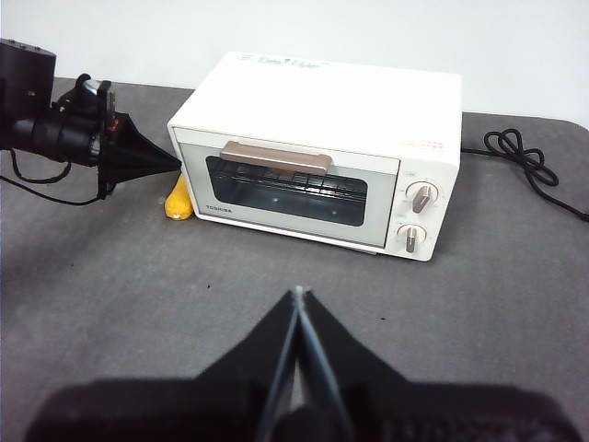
- How far is point (205, 139) from where the picture was taken? Use m.
- 0.526m.
- What distance is point (235, 170) from the camera at? Use m.
- 0.563m.
- How far is point (62, 107) from where the picture was taken? Use m.
- 0.482m.
- Which is closest to the camera between point (255, 355) and point (28, 53)?
- Point (255, 355).
- How much distance separates the camera from point (324, 375)? Use m.
- 0.085m.
- In three-dimensional space, how far apart are point (235, 170) and point (324, 375)? Use m.
- 0.497m.
- What distance separates point (215, 221) from the camera? Use m.
- 0.650m.
- Distance between point (215, 221) and point (205, 139) please
Use m.
- 0.162m.
